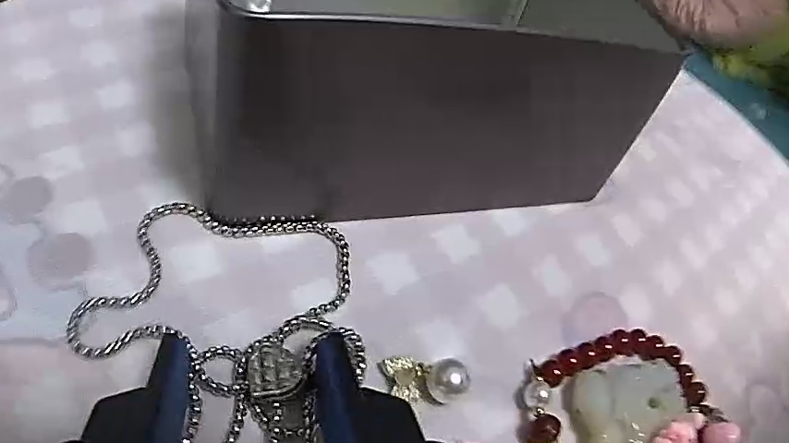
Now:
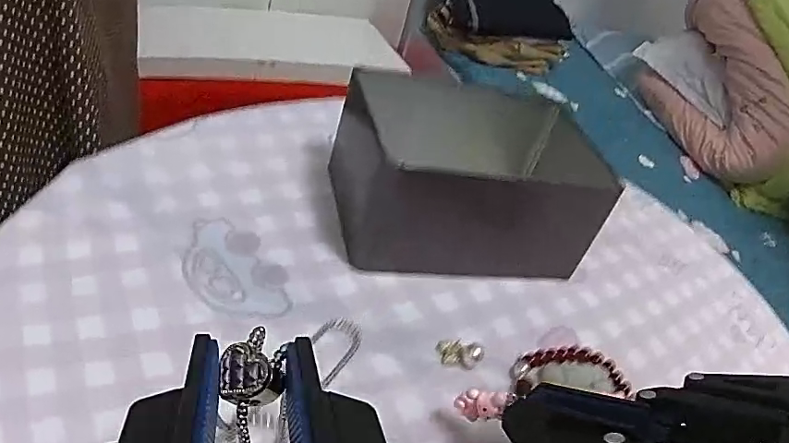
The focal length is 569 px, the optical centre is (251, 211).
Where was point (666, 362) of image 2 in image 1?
[741, 327]
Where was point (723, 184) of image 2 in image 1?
[705, 49]
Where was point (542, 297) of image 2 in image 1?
[558, 238]
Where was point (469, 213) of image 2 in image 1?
[425, 107]
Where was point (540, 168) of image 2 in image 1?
[532, 14]
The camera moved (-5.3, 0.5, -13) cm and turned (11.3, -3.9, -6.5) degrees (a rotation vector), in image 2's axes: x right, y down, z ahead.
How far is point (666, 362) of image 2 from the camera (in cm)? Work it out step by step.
Match in image 1: (741, 327)
Lens distortion: too large to triangulate
Estimated depth ≈ 25.5 cm
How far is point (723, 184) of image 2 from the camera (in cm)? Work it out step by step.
Match in image 1: (705, 49)
Lens distortion: too large to triangulate
Estimated depth ≈ 101.2 cm
